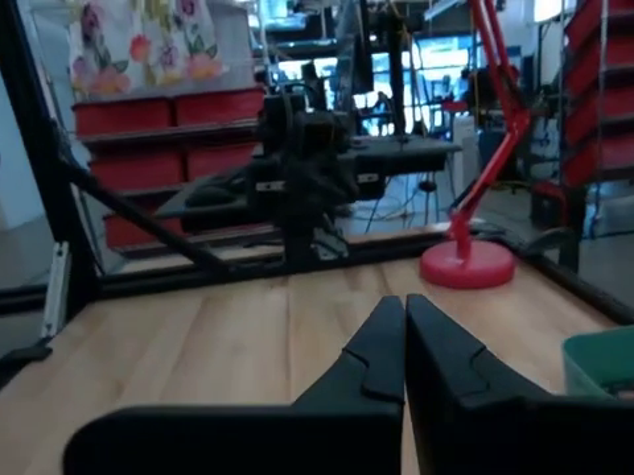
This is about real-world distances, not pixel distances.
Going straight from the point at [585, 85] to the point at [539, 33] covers 4.7 feet.
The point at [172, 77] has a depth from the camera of 8.1 feet.
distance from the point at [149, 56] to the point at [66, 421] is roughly 7.9 feet
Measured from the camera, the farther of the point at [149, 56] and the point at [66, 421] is the point at [149, 56].
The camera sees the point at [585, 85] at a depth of 9.4 feet.
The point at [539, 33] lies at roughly 13.0 feet from the camera.
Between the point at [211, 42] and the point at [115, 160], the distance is 2.8 feet.
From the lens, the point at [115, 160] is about 8.4 feet away.
